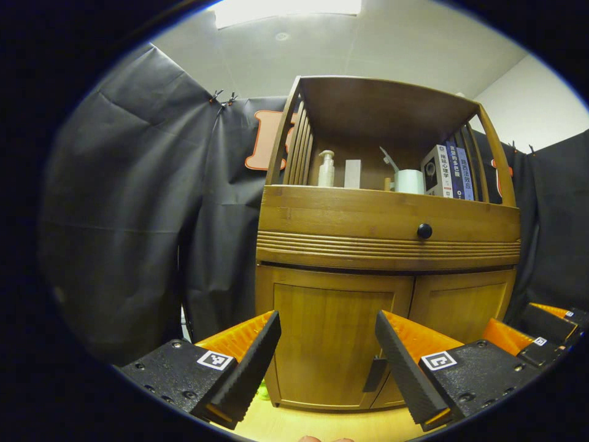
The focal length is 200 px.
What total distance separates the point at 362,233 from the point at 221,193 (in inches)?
25.53

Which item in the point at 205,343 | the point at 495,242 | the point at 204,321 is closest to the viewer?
the point at 205,343

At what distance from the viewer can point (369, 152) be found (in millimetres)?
669

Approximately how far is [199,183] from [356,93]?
2.125ft

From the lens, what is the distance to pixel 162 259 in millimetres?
499

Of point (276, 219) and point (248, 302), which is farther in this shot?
point (248, 302)

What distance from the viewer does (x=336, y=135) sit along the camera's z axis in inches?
27.84

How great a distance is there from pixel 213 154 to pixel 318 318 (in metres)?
0.80

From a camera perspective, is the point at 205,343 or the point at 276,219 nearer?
the point at 205,343

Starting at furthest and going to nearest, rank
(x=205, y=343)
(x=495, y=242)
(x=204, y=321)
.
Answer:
1. (x=204, y=321)
2. (x=495, y=242)
3. (x=205, y=343)

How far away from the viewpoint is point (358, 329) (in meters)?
0.28

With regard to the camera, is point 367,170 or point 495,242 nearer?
point 495,242

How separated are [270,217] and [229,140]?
2.205 ft

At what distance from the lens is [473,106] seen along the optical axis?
0.28 metres

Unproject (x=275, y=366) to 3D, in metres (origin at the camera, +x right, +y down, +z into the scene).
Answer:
(-0.060, 0.345, 0.308)

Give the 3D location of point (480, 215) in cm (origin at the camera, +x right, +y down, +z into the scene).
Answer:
(33.4, -1.4, 23.9)

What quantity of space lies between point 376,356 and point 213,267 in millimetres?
652

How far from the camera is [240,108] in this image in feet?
2.62

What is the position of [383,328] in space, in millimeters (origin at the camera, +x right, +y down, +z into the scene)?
(61, 90, 112)

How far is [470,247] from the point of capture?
23.7 cm

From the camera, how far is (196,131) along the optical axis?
2.129 ft

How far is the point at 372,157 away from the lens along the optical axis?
66.6cm

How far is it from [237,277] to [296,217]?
0.58 metres
